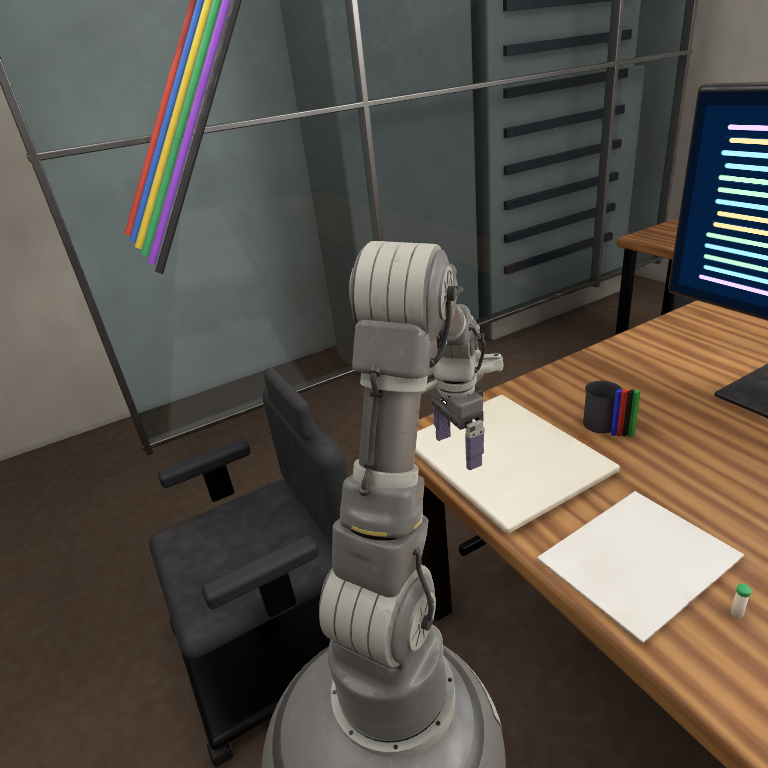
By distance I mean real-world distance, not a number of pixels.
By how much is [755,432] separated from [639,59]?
2558 millimetres

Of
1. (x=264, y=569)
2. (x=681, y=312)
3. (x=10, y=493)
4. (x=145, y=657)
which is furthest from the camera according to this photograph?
(x=10, y=493)

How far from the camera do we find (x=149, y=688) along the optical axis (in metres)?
1.882

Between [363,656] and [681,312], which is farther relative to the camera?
[681,312]

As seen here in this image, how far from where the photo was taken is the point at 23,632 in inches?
84.08

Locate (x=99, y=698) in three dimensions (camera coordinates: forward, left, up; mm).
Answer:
(1870, 937, -1036)

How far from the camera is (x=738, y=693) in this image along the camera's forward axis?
910 millimetres

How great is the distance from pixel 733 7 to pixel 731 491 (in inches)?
134.62

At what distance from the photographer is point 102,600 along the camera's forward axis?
7.311 ft

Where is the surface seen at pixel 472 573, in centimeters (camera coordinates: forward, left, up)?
(214.7, -33.5, -71.7)

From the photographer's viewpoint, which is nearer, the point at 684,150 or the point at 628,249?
the point at 628,249

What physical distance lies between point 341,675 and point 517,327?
3.394 metres

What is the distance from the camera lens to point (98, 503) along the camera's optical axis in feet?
9.041

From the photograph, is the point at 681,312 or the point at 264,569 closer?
the point at 264,569

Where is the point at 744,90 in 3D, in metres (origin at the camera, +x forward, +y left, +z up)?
(1.404, -0.892, 0.726)

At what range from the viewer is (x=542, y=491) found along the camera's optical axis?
1.331 meters

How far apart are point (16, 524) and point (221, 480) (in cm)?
145.8

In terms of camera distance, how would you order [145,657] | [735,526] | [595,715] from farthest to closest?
[145,657] > [595,715] > [735,526]

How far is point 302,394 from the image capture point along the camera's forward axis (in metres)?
3.456

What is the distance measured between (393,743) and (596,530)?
2.329ft

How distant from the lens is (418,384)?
59.6 cm

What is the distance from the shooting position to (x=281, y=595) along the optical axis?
1.487 m

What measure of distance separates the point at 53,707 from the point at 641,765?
1808mm
